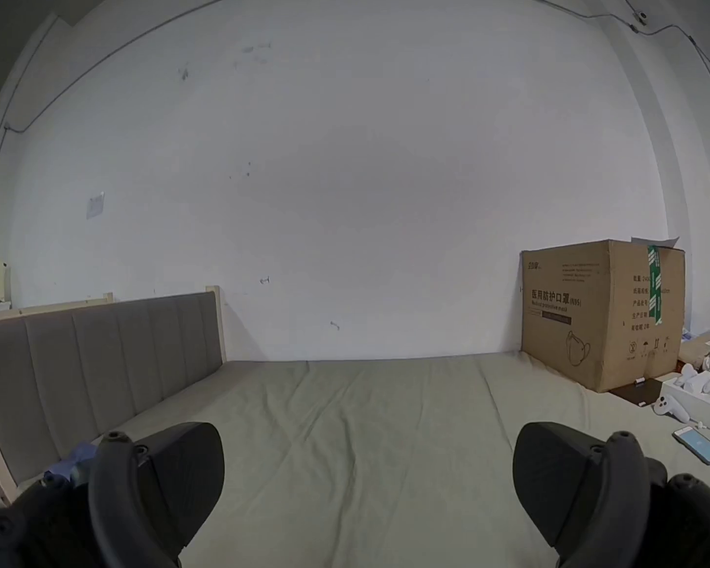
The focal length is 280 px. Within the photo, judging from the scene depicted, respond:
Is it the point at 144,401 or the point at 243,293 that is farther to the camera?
the point at 243,293

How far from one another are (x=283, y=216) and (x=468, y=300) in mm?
980

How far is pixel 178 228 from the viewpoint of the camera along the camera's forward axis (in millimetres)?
1342

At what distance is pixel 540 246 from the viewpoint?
4.024ft

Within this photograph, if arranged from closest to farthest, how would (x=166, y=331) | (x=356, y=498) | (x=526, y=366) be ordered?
(x=356, y=498) < (x=166, y=331) < (x=526, y=366)

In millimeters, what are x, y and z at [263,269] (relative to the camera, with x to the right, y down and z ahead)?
(-451, -76, 1325)

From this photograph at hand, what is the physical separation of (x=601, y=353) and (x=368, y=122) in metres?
1.418

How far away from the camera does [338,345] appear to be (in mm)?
1306

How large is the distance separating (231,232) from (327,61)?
1.122 metres

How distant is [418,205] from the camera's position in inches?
49.97

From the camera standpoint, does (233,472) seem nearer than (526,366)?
Yes

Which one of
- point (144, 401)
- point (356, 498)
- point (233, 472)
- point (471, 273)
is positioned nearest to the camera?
point (356, 498)

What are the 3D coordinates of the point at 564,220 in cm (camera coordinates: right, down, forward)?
(112.8, -36.1, 120.6)

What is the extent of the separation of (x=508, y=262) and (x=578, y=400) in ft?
2.577

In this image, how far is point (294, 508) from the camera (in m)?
0.367

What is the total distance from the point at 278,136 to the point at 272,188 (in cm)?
29.4

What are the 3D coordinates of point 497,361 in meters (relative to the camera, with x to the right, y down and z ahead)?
(0.627, 0.338, 1.089)

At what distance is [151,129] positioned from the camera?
52.68 inches

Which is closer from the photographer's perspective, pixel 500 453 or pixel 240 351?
pixel 500 453

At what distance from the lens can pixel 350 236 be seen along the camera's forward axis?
1.295 metres

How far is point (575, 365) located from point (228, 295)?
1.577m

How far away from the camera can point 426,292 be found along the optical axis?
50.29 inches

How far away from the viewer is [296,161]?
130.2 cm
